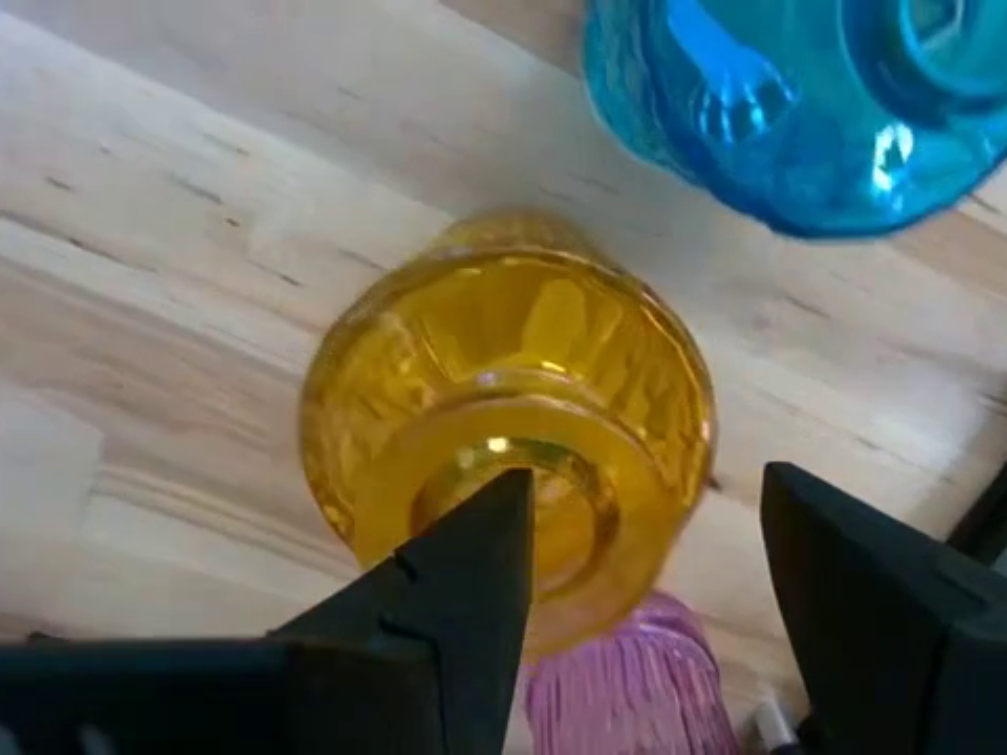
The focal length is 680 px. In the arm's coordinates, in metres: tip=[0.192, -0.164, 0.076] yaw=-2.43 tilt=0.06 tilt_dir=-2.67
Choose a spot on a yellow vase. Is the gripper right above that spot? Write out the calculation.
Yellow vase: at (510, 359)
Spot straight below the gripper: (645, 474)
Error right in the picture ≈ -0.023 m
Error up in the picture ≈ 0.018 m
Picture right, in the arm's axes = (cos(yaw), sin(yaw)) = (cos(-2.43), sin(-2.43)) = (-0.757, -0.653)
Picture up, in the arm's axes = (-sin(yaw), cos(yaw)) = (0.653, -0.757)
Move = error right * picture right + error up * picture up = -0.023 * (-0.757, -0.653) + 0.018 * (0.653, -0.757) = (0.029, 0.001) m
Goal = tip + move = (0.192, -0.164) + (0.029, 0.001) = (0.221, -0.163) m
Distance to move = sqrt(0.029^2 + 0.001^2) = 0.029 m
Lined up (within 0.02 m)? 0.029 >= 0.02, so no
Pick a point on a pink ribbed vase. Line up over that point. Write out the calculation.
Pink ribbed vase: at (622, 693)
Spot straight below the gripper: (645, 474)
Error right in the picture ≈ 0.003 m
Error up in the picture ≈ -0.100 m
Picture right, in the arm's axes = (cos(yaw), sin(yaw)) = (cos(-2.43), sin(-2.43)) = (-0.757, -0.653)
Picture up, in the arm's axes = (-sin(yaw), cos(yaw)) = (0.653, -0.757)
Move = error right * picture right + error up * picture up = 0.003 * (-0.757, -0.653) + (-0.100) * (0.653, -0.757) = (-0.068, 0.074) m
Goal = tip + move = (0.192, -0.164) + (-0.068, 0.074) = (0.124, -0.090) m
Distance to move = sqrt((-0.068)^2 + 0.074^2) = 0.100 m
Already lined up (within 0.02 m)? 0.100 >= 0.02, so no
